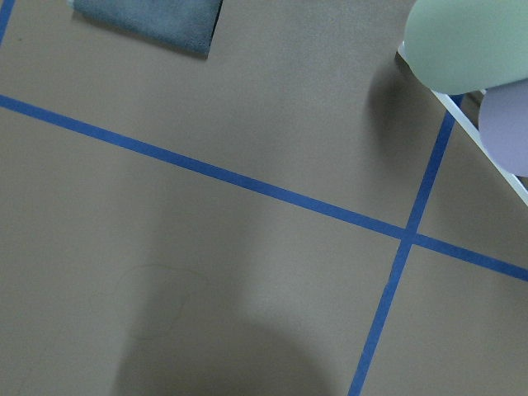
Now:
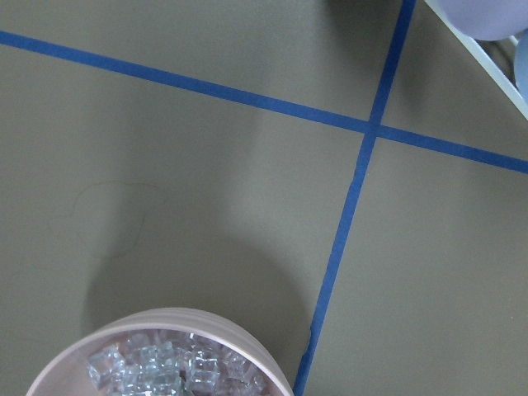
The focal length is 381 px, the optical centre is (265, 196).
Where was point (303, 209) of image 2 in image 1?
[337, 307]
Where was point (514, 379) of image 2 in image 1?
out of view
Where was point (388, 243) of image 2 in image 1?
[418, 348]
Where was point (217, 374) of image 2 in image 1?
out of view
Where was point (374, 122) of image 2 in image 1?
[411, 230]
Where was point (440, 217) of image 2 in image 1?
[470, 326]
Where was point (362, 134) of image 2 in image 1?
[399, 240]
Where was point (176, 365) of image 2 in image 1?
out of view
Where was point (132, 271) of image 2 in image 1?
[163, 354]
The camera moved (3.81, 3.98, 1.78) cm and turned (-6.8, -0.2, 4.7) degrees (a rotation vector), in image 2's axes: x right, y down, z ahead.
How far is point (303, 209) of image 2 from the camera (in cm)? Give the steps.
Match in image 1: (337, 307)
Lens distortion: small
Corrected for the turn = (337, 307) rotated by (6.8, 0.2, -4.7) degrees = (343, 253)
Disparity in y = 253 − 209 = 44 px
Pixels from centre = 253 − 196 = 57 px
Depth = (focal length × move down − pixels from centre × move ahead) / disparity = (381 × 3.98 − 57 × 1.78) / 44 = (1516.38 − 101.46) / 44 = 1414.92 / 44 = 32.2 cm
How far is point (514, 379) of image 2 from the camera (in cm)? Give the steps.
Match in image 1: out of view, so can't triangulate
Depth by eye ≈ 34.0 cm
